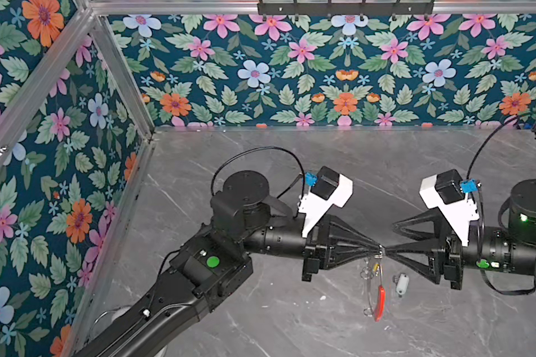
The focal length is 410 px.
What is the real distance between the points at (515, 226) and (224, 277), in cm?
35.1
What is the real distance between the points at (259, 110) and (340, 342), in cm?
67.8
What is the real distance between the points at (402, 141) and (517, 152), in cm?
32.8
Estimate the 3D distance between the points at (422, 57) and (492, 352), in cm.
71.5
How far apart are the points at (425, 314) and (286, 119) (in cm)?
67.3
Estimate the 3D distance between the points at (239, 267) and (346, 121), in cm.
78.3
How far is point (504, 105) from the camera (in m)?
1.212
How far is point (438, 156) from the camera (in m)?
1.175
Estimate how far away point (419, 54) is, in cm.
108.0
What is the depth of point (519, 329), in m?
0.863
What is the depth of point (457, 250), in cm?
50.2
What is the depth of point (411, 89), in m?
1.171
